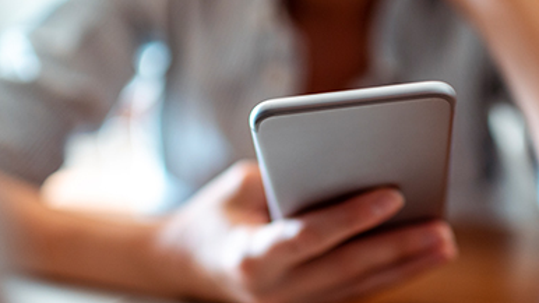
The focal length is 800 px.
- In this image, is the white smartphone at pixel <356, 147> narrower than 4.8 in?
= yes
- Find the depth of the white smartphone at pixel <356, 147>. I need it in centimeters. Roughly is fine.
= 30
